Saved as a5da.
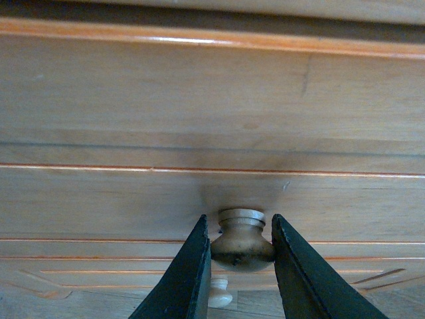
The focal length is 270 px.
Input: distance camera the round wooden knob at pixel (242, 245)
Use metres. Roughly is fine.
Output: About 0.09m from the camera.
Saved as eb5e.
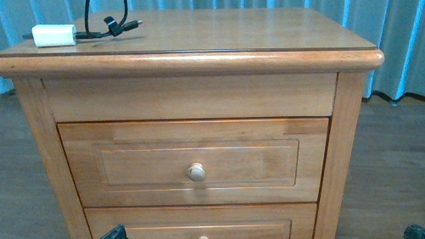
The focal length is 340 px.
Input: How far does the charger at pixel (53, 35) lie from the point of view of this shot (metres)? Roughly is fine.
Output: It's roughly 0.41m from the lens.
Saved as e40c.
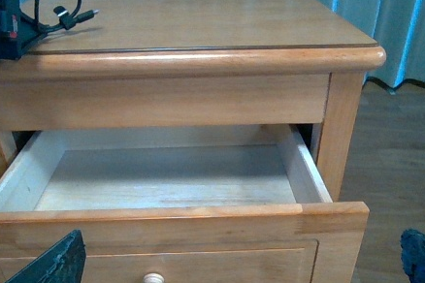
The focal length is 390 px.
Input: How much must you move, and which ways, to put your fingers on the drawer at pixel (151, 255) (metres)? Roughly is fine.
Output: Go 0.05m left, 0.17m down and 0.17m forward.
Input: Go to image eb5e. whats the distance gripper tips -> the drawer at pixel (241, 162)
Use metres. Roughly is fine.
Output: About 0.38m straight-line.
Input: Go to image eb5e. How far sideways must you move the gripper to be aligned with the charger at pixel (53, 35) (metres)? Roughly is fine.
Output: Best guess: 0.23m left.
